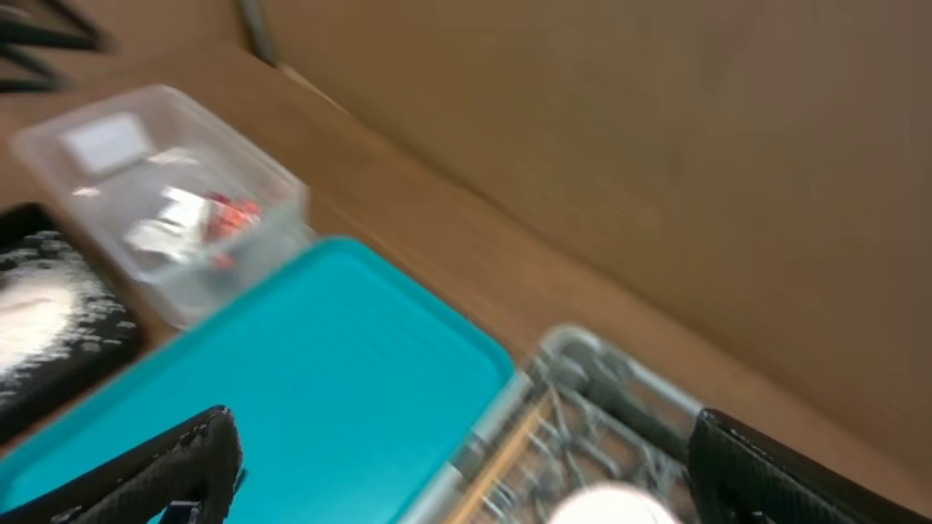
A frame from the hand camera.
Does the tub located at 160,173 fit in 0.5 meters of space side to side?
yes
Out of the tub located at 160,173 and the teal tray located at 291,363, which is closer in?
the teal tray
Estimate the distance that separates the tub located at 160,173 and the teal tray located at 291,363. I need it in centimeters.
39.0 centimeters
